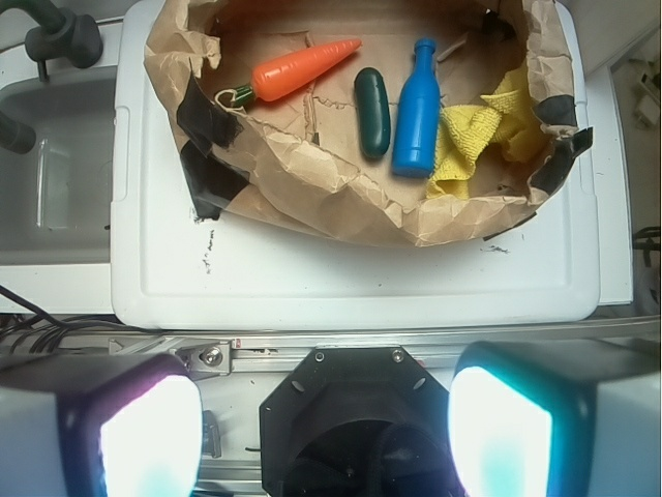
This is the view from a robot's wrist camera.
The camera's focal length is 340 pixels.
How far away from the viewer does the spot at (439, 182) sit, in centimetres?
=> The spot at (439, 182) sits about 30 centimetres away.
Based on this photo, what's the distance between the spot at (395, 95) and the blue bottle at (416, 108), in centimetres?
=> 4 centimetres
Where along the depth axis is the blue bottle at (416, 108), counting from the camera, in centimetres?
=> That's 29 centimetres.
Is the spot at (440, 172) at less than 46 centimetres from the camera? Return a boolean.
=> true
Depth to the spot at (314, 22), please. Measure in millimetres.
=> I'd say 320 millimetres.
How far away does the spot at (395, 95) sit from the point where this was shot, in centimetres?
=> Approximately 31 centimetres.
